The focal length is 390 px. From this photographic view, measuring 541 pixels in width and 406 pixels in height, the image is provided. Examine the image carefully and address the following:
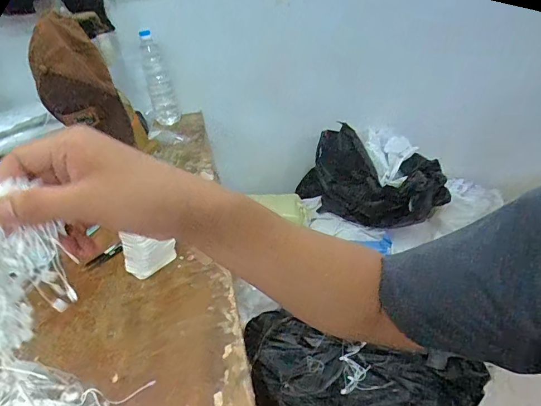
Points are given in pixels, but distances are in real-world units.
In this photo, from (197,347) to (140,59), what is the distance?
0.911 metres

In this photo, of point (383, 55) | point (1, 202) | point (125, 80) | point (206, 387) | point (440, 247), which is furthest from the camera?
point (125, 80)

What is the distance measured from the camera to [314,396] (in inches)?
32.12

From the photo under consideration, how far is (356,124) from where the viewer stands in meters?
1.274

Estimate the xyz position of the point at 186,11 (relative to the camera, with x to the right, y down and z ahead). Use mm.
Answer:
(-318, -723, 1478)

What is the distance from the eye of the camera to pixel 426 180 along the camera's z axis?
1245mm

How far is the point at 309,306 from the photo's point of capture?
34.5 cm

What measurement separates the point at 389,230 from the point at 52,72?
0.977 metres

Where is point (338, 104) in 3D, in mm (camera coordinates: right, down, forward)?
(204, -295, 1163)

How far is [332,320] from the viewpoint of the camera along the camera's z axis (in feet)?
1.156

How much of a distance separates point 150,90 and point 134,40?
139 millimetres

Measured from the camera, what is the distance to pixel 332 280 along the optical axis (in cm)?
34.4

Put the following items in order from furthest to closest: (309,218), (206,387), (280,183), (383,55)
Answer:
(280,183), (309,218), (383,55), (206,387)

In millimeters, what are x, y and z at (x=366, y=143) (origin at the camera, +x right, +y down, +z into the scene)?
(357, -220, 1447)

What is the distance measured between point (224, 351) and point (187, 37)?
4.741 ft

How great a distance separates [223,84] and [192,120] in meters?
0.488

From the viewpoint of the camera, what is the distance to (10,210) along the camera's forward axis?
0.739ft

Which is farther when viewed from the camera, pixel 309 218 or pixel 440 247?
pixel 309 218

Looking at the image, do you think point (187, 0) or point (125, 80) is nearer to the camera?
point (125, 80)

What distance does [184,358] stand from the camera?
46.8cm

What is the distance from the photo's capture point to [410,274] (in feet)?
1.127

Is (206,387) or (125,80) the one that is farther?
(125,80)

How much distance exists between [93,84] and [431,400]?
2.958ft
